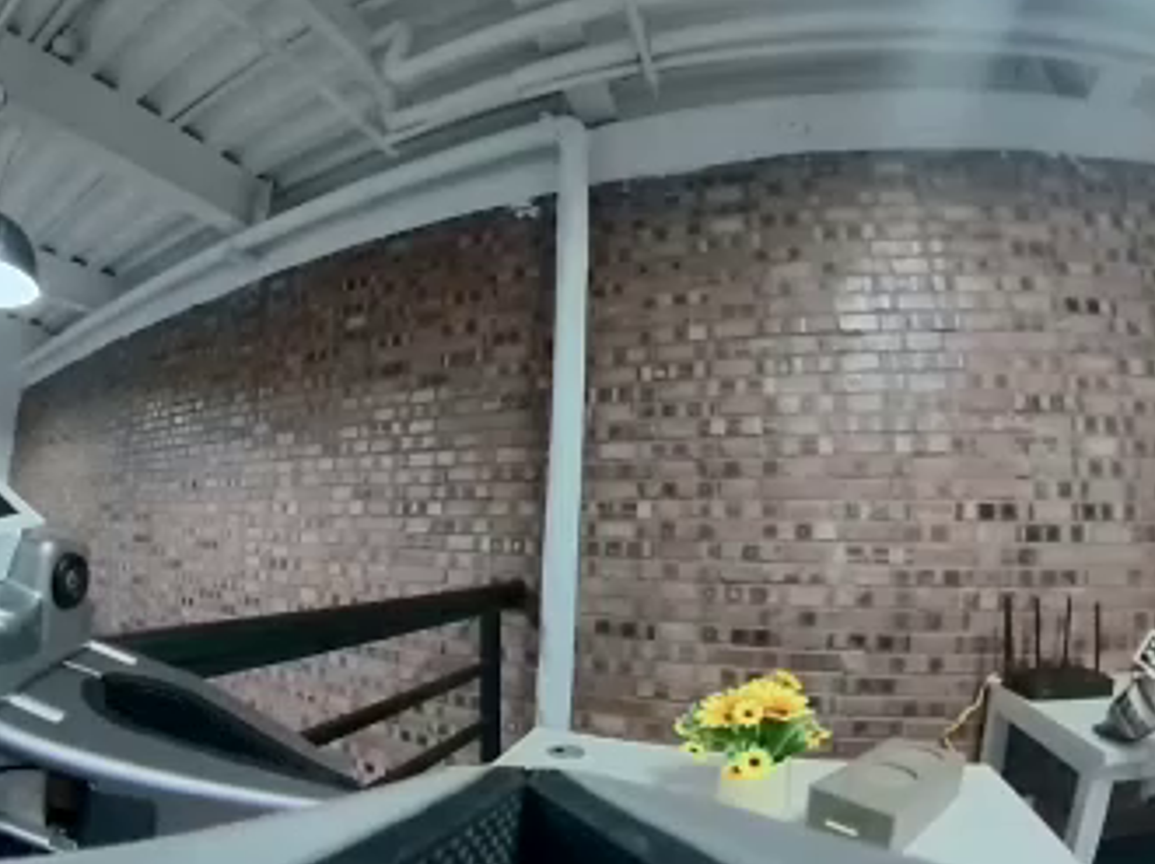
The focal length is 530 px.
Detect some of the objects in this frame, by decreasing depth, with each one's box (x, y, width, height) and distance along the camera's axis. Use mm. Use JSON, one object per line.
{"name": "yellow flower pot", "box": [718, 759, 94, 63], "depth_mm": 588}
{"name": "cardboard box", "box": [805, 742, 157, 112], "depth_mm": 499}

